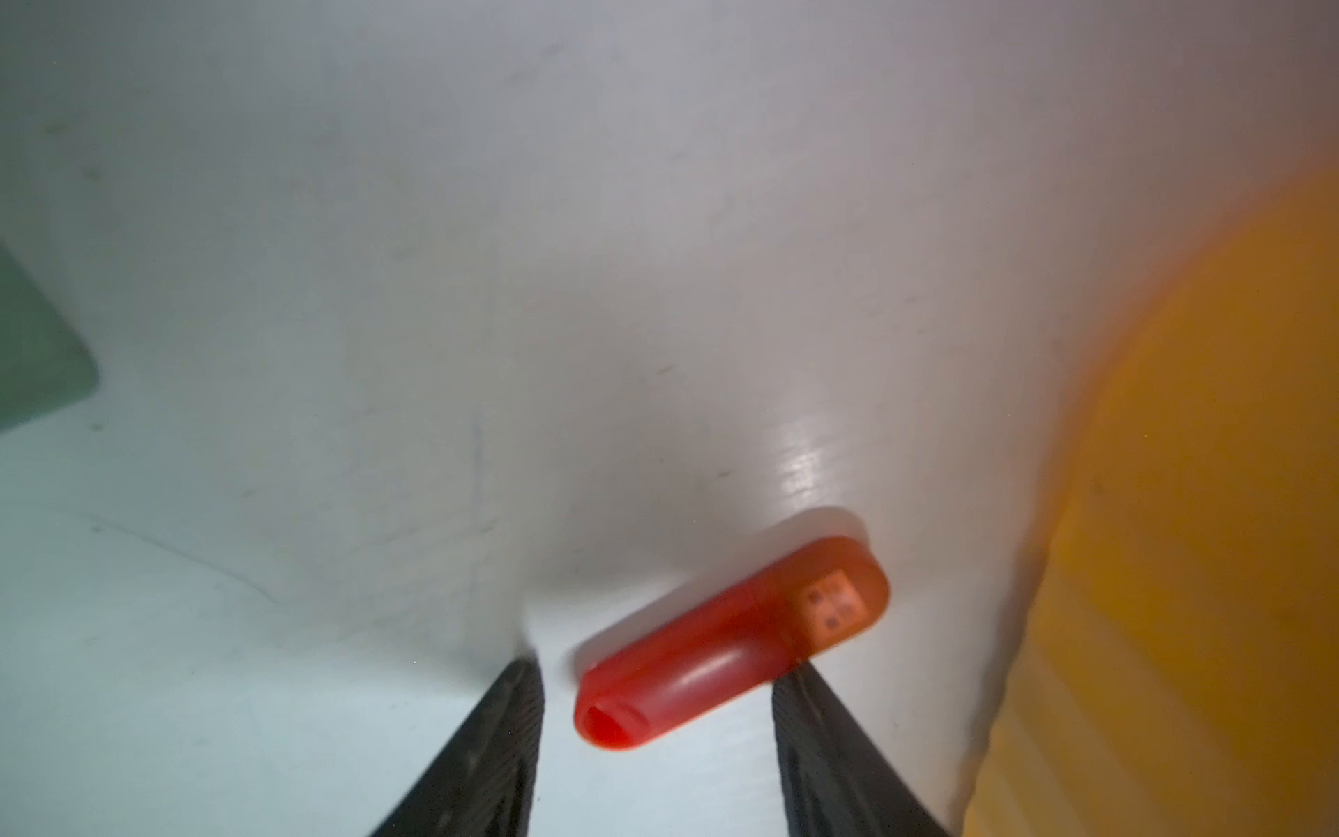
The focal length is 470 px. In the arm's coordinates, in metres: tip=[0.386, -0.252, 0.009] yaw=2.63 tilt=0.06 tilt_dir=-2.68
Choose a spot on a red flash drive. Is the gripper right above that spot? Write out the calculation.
Red flash drive: pixel (816, 597)
Spot straight below the gripper: (664, 679)
Offset right in the image ≈ 0.025 m
Offset up in the image ≈ 0.025 m
Image right, in the arm's axes = (cos(yaw), sin(yaw)) = (cos(2.63), sin(2.63)) = (-0.872, 0.490)
Image up, in the arm's axes = (-sin(yaw), cos(yaw)) = (-0.490, -0.872)
Move = offset right × image right + offset up × image up = 0.025 × (-0.872, 0.490) + 0.025 × (-0.490, -0.872) = (-0.034, -0.010) m
Target = tip + move = (0.386, -0.252) + (-0.034, -0.010) = (0.352, -0.262) m
Length of the move = √((-0.034)² + (-0.010)²) = 0.035 m
Lined up (within 0.02 m)? 0.035 ≥ 0.02, so no
